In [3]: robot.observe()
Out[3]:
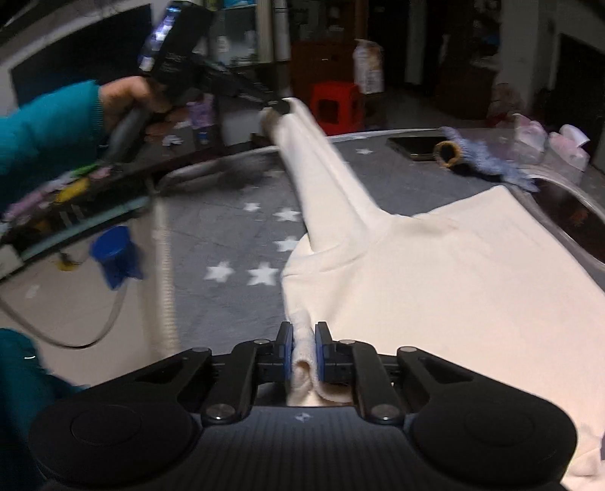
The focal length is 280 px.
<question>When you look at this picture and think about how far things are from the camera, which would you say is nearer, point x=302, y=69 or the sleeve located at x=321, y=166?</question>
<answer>the sleeve located at x=321, y=166</answer>
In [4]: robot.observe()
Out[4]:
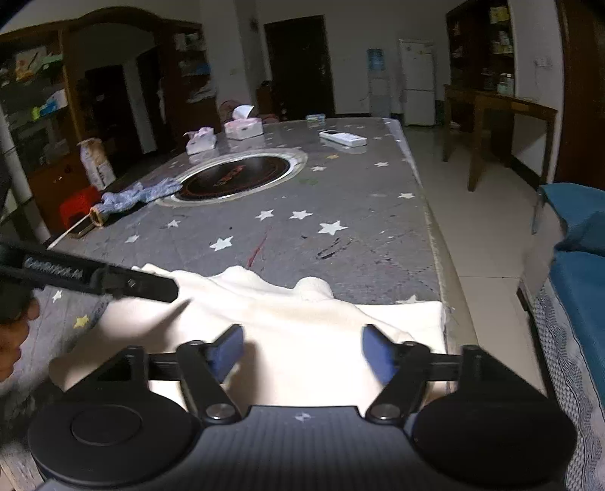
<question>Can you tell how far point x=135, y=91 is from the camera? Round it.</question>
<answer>12 feet</answer>
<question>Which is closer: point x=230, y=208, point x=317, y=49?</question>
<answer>point x=230, y=208</answer>
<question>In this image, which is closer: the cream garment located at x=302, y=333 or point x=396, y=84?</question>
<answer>the cream garment located at x=302, y=333</answer>
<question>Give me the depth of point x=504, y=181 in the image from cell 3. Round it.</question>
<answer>1 foot</answer>
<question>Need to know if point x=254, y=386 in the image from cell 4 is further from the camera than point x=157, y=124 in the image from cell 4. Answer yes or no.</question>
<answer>no</answer>
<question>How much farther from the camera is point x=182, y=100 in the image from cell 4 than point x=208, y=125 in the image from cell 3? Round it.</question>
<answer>5 feet</answer>
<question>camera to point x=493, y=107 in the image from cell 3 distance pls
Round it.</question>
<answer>9 feet</answer>
